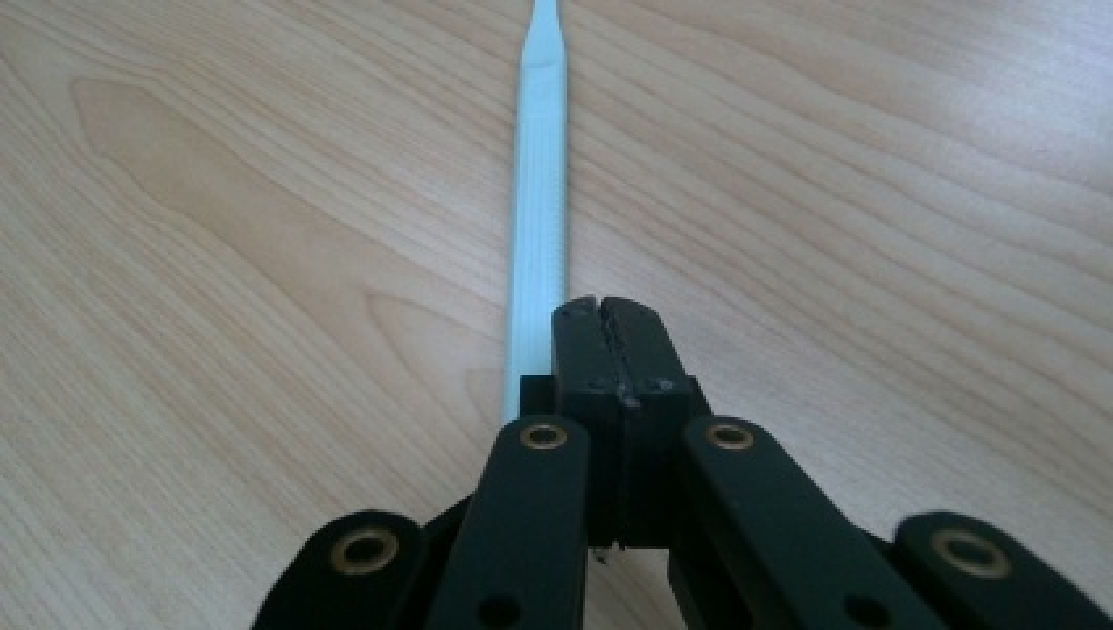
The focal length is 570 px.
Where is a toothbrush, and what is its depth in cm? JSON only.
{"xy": [542, 224], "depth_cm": 13.0}
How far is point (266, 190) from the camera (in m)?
0.15
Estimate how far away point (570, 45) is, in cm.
15.7
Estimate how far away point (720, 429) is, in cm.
7.3
